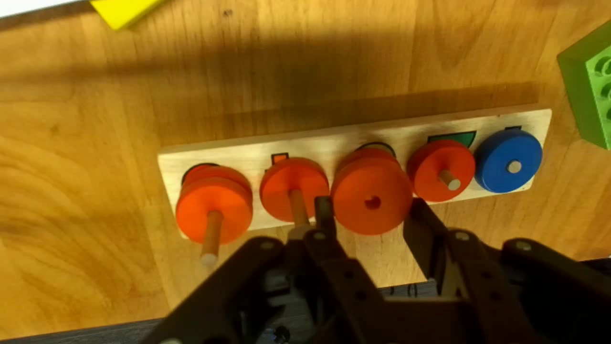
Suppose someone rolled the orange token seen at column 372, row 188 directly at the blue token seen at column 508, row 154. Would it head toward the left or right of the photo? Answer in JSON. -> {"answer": "right"}
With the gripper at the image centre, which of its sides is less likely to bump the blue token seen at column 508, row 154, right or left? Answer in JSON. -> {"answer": "left"}
